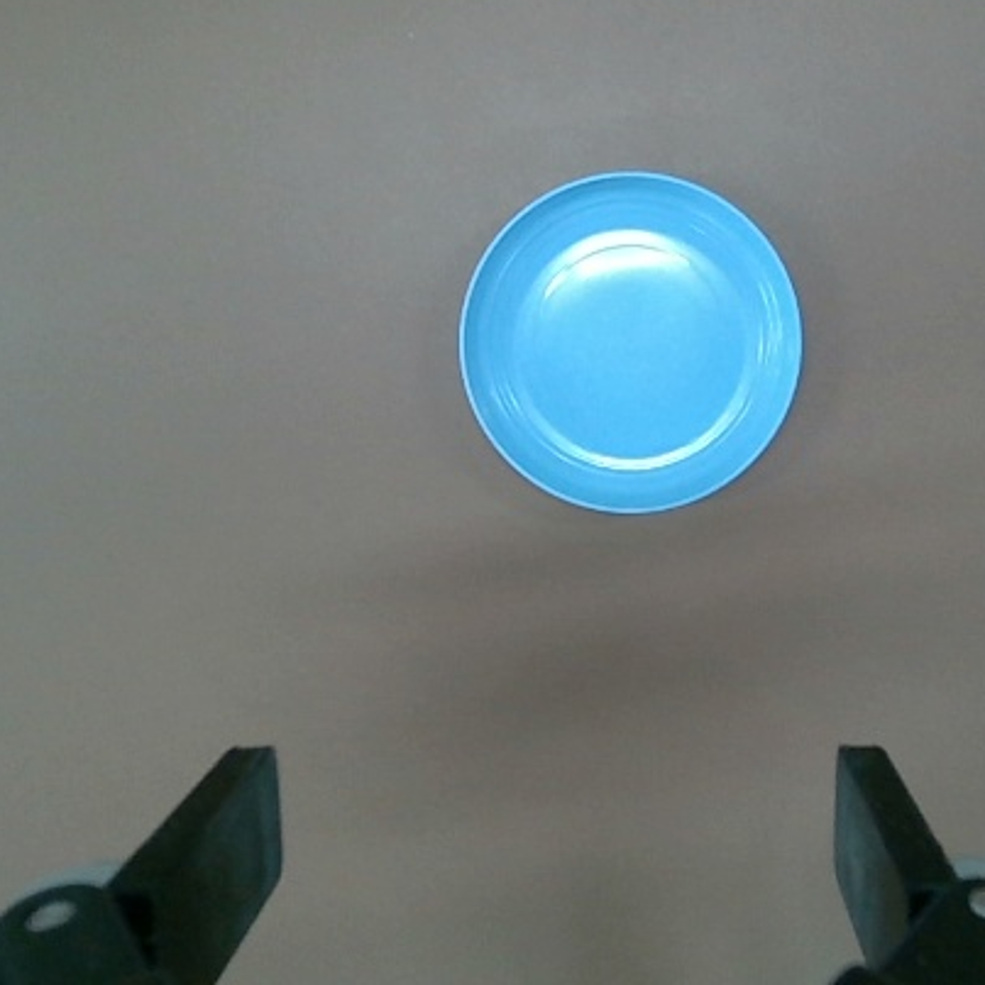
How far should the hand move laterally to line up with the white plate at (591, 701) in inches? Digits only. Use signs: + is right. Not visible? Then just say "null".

null

Point to an empty blue plate, then give the depth in inches. Not visible? Then just say "null".

(634, 340), 22.3 in

